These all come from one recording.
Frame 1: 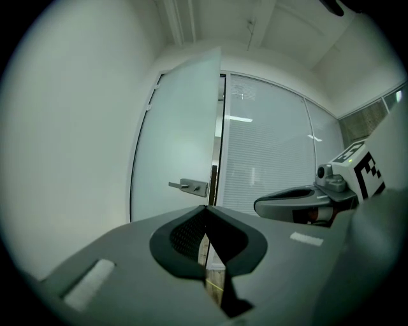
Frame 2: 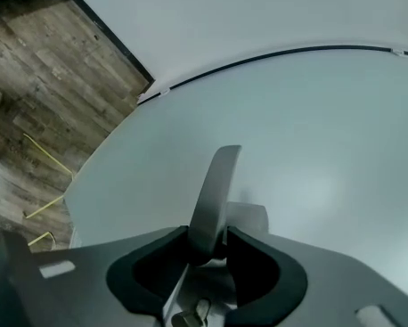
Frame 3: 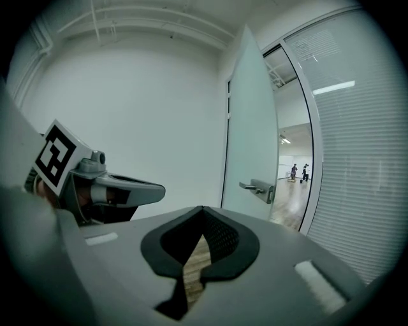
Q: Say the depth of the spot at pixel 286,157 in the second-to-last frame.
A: 23.7 centimeters.
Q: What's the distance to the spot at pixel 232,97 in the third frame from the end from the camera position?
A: 86.1 centimeters.
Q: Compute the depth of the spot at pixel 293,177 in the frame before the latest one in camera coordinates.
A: 21.2 centimeters.
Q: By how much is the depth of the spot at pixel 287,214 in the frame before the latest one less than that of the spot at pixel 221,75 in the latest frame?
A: 103.6 centimeters.
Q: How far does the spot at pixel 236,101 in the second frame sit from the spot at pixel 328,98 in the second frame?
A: 26.2 centimeters.
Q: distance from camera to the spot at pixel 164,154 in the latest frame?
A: 103.1 centimeters.
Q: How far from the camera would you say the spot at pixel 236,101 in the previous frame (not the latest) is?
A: 39.6 centimeters.
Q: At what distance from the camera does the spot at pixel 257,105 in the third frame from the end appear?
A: 84.7 centimeters.
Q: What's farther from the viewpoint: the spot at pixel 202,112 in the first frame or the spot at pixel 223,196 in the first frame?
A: The spot at pixel 223,196 in the first frame.
